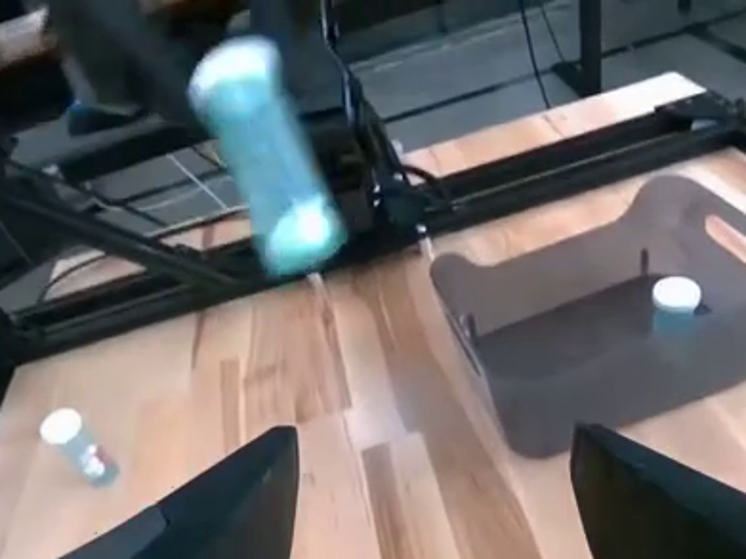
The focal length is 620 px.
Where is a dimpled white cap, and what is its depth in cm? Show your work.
Pixel: (243, 58)
Endpoints: (189, 82), (274, 48)
Size in pixels = √((274 - 189)² + (82 - 48)²) = 92 px
Actual size ≈ 2.5 cm
Depth = focal length × actual size / size in pixels = 620 × 2.5 / 92 = 16.8 cm
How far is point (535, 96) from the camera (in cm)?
256.7
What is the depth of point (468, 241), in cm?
56.5
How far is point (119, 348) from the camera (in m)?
0.569
